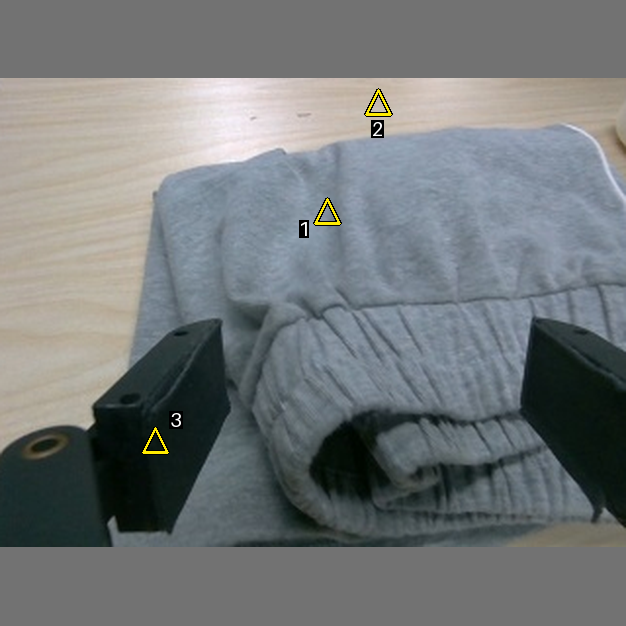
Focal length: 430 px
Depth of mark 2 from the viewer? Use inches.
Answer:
11.6
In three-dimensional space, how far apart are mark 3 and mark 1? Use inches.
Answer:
5.3
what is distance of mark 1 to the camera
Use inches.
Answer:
7.3
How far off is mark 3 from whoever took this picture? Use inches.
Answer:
2.7
